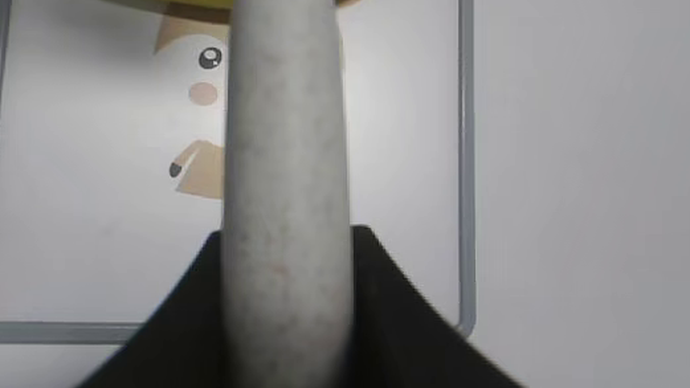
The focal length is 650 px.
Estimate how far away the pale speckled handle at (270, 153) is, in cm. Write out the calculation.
Real size ≈ 1.7 cm
Opposite edges: (225, 155), (345, 151)
Size in the image = √((345 - 225)² + (155 - 151)²) = 120 px
Distance from the camera = focal length × real size / size in the image = 650 × 1.7 / 120 = 9.2 cm
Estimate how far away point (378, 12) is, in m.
0.315
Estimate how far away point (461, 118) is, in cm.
31.6
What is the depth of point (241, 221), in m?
0.089
